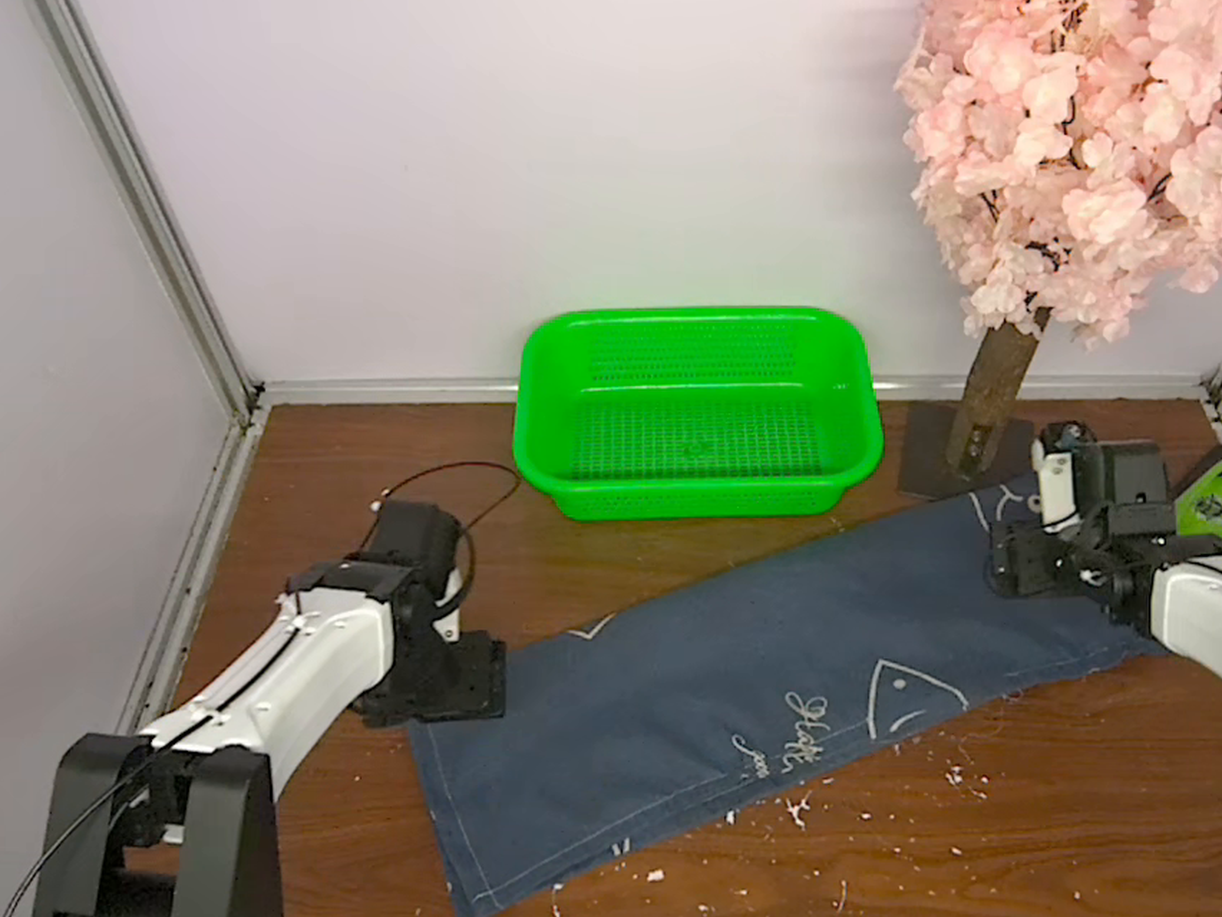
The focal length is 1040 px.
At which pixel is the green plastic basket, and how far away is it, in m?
(638, 412), 1.211 m
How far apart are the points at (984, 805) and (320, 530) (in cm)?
73.0
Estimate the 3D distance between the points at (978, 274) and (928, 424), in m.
0.312
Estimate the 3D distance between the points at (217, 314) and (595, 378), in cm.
43.4
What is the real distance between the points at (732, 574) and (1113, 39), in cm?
57.9
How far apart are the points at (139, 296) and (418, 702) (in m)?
0.587
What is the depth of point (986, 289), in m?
0.895
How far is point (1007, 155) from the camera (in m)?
0.760
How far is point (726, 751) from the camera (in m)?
0.936
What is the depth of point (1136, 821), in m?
0.910
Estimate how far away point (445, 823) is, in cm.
88.8
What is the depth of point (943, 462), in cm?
114.7
